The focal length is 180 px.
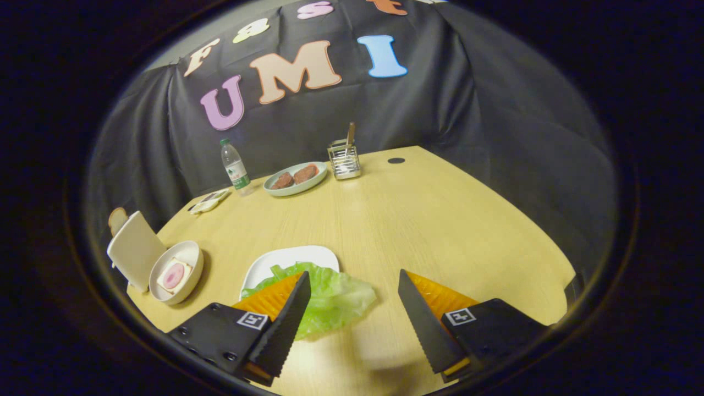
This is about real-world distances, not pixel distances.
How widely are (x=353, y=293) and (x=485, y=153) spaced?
0.837 metres

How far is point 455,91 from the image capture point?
22.07 inches

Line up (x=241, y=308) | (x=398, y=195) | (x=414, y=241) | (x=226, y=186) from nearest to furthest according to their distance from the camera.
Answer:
1. (x=241, y=308)
2. (x=414, y=241)
3. (x=398, y=195)
4. (x=226, y=186)

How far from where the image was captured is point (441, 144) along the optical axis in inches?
29.23

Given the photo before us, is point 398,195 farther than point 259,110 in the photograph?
No

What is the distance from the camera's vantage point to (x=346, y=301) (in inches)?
6.69

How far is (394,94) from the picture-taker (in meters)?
0.648

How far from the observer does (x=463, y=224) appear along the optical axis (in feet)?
0.893

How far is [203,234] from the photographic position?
38.9 centimetres

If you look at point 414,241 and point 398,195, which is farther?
point 398,195

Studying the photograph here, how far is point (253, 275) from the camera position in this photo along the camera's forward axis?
0.740 ft

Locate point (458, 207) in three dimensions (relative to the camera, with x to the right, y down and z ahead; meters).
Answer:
(0.201, 0.005, 0.318)

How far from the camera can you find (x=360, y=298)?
174 mm

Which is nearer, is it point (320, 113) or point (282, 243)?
point (282, 243)

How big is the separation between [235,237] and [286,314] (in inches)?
14.54

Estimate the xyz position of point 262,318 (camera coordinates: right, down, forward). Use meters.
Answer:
(-0.049, 0.066, 0.065)

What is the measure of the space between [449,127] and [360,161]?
0.467 metres

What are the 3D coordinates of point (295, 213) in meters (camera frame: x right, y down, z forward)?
(-0.144, 0.023, 0.402)

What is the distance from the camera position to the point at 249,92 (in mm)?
600

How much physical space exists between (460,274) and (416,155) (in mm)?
538

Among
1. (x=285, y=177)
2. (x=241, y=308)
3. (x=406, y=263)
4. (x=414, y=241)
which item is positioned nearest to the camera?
(x=241, y=308)

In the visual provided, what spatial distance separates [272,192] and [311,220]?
0.213m

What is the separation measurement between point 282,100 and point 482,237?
3.053ft
